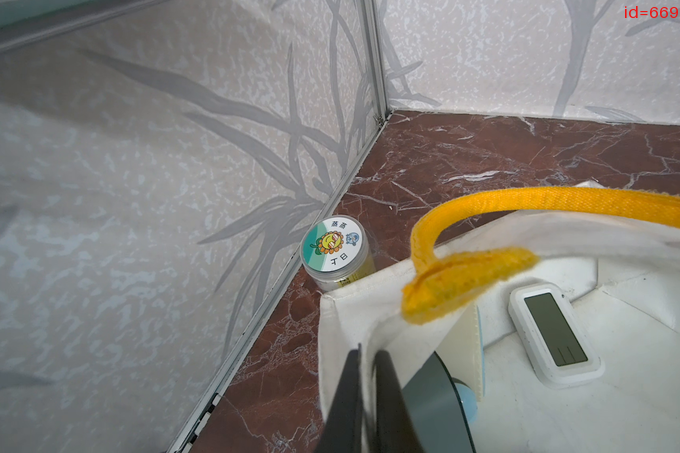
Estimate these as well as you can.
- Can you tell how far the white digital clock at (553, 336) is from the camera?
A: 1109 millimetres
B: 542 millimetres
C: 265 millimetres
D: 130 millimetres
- C
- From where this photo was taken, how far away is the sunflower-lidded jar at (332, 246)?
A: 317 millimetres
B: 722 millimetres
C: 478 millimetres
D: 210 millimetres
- A
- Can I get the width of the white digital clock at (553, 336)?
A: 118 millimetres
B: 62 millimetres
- B
